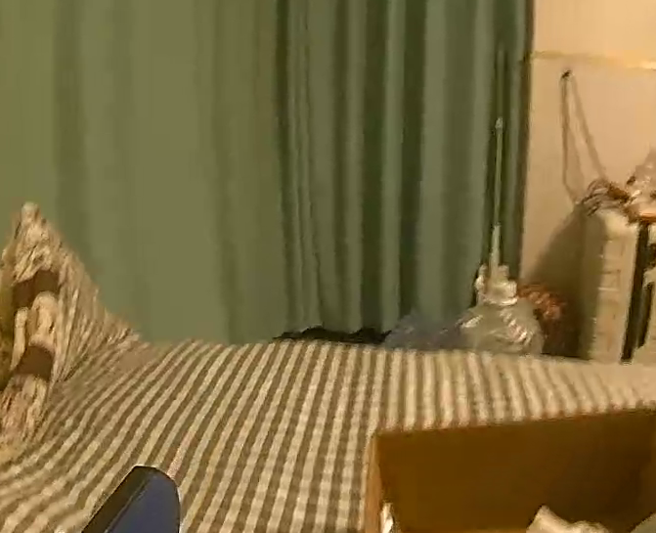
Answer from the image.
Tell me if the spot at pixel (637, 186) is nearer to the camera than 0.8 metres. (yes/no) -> No.
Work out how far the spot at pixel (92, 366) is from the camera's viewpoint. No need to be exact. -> 0.77 metres.
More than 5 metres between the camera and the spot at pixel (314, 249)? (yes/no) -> No.
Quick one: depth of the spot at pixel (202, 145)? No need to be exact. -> 1.64 metres.
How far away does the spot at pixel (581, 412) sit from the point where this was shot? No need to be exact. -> 0.39 metres.
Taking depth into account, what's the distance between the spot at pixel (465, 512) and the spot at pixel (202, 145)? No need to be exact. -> 1.40 metres.
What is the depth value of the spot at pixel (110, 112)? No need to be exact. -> 1.20 metres.
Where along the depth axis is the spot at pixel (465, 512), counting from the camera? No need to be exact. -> 0.43 metres.
